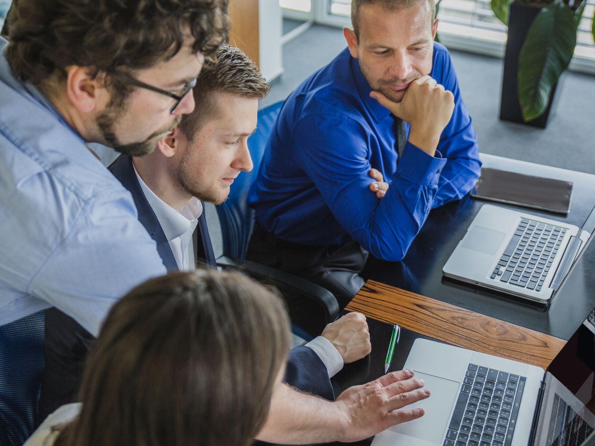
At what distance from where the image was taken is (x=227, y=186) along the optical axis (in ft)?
5.05

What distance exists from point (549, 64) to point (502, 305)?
2.13 metres

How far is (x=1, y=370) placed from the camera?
46.5 inches

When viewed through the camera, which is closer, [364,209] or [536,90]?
[364,209]

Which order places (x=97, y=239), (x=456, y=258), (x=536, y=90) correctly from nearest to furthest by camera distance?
1. (x=97, y=239)
2. (x=456, y=258)
3. (x=536, y=90)

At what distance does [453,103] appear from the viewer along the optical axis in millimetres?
1746

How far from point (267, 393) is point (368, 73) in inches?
50.9

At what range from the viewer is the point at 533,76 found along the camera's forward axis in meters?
3.17

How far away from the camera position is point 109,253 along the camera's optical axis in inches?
36.1

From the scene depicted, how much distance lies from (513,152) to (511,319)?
2.53 metres

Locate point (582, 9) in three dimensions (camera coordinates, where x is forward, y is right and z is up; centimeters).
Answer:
(334, 152, 114)

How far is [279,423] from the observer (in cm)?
104

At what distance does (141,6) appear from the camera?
944 mm

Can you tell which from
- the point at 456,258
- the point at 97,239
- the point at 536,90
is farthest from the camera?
the point at 536,90

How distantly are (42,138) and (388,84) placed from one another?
111cm

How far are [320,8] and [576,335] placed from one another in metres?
4.78

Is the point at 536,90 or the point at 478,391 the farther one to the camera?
the point at 536,90

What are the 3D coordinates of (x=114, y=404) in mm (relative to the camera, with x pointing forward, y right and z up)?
(647, -188, -187)

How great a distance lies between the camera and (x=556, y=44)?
10.3 feet

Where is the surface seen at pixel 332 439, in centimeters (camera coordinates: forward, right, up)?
(110, 6, -38)

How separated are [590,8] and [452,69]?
3.14m

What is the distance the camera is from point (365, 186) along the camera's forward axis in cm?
173

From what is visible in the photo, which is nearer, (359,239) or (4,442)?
(4,442)
